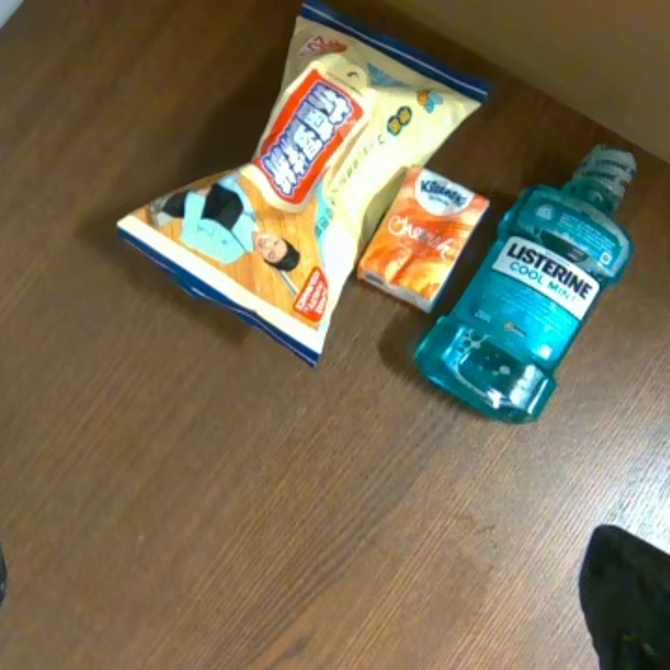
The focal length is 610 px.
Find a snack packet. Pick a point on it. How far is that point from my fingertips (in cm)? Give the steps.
Where the fingertips would meet: pixel (289, 554), depth ≈ 9.5 cm
Snack packet: pixel (434, 214), depth ≈ 36.5 cm
Forward = object depth - fingertip depth = 36.5 - 9.5 = 27.0 cm
Right of the fingertips ≈ 8.7 cm
Down from the fingertips ≈ -10.6 cm
Straight-line distance = sqrt(forward^2 + right^2 + down^2) = sqrt(27.0^2 + 8.7^2 + (-10.6)^2) = 30.3 cm
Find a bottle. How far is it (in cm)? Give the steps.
Position in the image: (492, 350)
Edges: (466, 401), (622, 151)
Span in the image = sqrt((622 - 466)^2 + (401 - 151)^2) = 295 px
Physical span ≈ 17.6 cm
Depth = focal length * physical span / span in the image = 610 * 17.6 / 295 = 36.4 cm
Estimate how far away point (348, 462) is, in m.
0.369
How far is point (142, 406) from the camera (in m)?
0.384
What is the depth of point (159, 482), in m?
0.374
